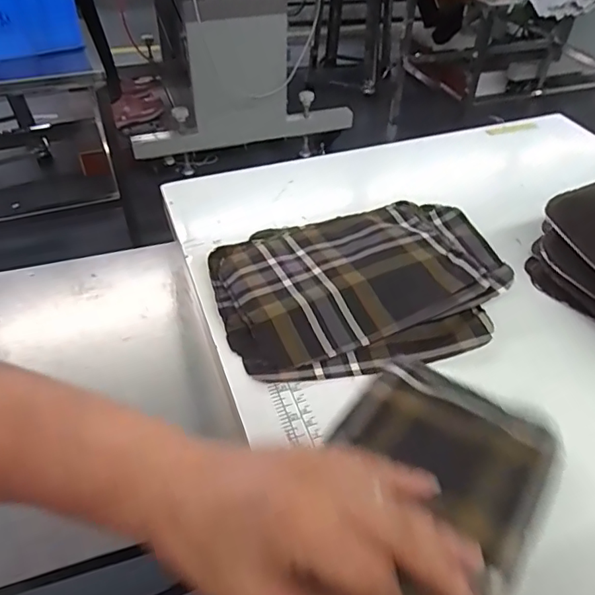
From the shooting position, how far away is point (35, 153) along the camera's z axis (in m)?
2.00

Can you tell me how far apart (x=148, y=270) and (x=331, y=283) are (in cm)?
53.7

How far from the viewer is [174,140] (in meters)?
1.93

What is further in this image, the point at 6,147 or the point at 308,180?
the point at 6,147

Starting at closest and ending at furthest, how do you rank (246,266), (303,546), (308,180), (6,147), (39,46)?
(303,546)
(246,266)
(308,180)
(39,46)
(6,147)

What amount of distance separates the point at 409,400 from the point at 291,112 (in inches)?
72.52

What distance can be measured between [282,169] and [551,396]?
0.38 metres

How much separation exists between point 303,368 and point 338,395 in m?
0.04

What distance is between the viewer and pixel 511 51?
8.148 feet

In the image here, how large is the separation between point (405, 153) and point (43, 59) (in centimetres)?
104.7

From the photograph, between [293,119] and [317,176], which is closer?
[317,176]

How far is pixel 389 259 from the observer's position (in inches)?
17.39

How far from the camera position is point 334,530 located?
21.9cm

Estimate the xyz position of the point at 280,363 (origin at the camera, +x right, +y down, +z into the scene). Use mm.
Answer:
(-12, 49, 386)

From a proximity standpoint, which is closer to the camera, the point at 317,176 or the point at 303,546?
the point at 303,546

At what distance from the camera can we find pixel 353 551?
8.58 inches

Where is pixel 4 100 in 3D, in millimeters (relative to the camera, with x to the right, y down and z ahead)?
(-1220, -821, 2172)

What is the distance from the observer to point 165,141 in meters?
1.92

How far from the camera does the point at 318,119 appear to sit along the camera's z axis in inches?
82.02

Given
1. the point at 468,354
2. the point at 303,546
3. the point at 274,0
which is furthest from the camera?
the point at 274,0

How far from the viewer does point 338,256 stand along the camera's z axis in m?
0.45

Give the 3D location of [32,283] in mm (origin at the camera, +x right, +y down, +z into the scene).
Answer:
(-442, -23, 870)

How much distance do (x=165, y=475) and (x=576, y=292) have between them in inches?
13.75
